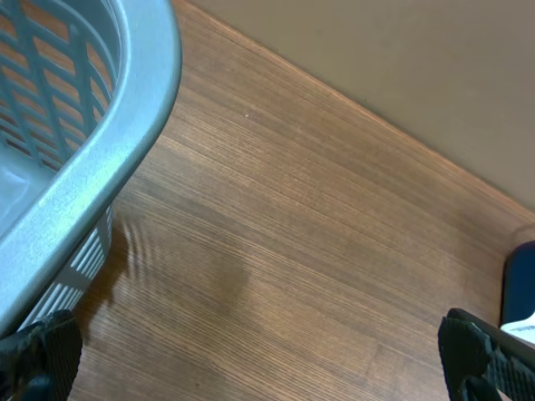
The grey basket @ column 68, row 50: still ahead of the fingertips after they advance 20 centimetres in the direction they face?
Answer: no
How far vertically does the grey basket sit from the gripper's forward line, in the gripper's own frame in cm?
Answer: 6.1 centimetres up in the wrist view.
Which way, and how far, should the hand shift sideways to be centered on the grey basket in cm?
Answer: Around 9.6 centimetres left.
